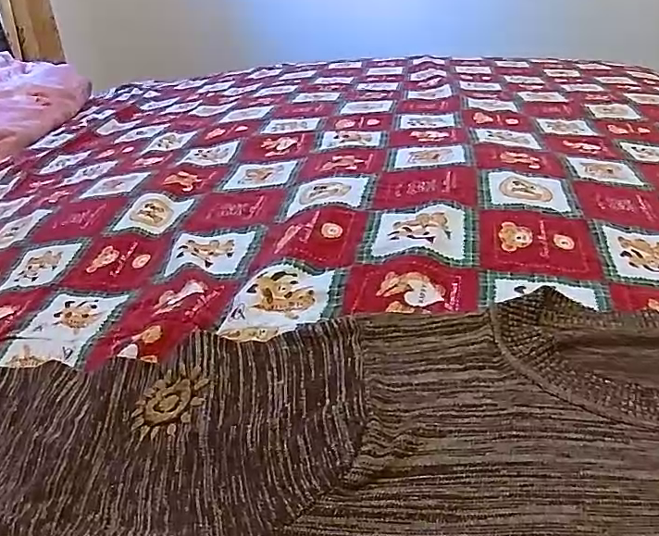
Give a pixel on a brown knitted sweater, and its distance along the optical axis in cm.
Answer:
(436, 506), 23.0 cm

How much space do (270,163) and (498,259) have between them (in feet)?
1.186

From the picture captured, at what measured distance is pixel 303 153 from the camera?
71.4 centimetres

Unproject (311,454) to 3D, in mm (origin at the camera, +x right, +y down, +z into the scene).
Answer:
(-9, 89, 263)

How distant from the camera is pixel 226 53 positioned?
2215 mm

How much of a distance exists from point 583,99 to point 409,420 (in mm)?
804

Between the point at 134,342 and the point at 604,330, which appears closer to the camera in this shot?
the point at 604,330

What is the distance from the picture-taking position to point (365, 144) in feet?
2.289

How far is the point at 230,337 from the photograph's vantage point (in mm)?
374

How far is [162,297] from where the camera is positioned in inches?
17.56

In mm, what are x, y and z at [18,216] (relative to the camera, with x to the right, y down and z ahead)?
(-406, -88, 677)

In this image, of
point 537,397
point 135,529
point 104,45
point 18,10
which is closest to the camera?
point 135,529

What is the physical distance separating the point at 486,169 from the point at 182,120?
603 mm

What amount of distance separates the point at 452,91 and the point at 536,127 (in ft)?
0.767

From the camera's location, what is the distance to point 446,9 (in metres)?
2.053

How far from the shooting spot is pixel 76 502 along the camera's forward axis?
0.260 meters

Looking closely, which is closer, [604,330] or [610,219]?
[604,330]

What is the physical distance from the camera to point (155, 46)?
2.210 m
